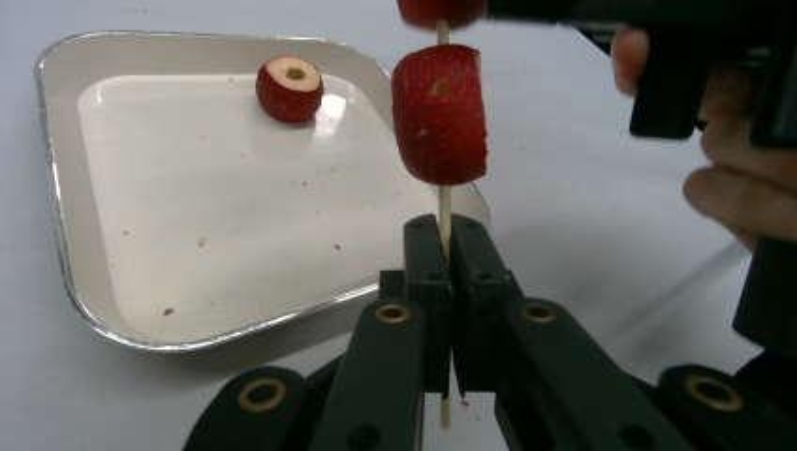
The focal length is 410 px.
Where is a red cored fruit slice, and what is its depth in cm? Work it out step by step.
Pixel: (438, 115)
Endpoints: (431, 47), (446, 185)
Apparent size = √((446 - 431)² + (185 - 47)²) = 139 px
True size ≈ 2.7 cm
Distance = focal length · true size / apparent size = 410 · 2.7 / 139 = 8.0 cm
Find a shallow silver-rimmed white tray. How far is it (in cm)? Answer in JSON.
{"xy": [64, 217], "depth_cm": 11.8}
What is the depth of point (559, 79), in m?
0.349
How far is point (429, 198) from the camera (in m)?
0.198
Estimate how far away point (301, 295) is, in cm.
14.4
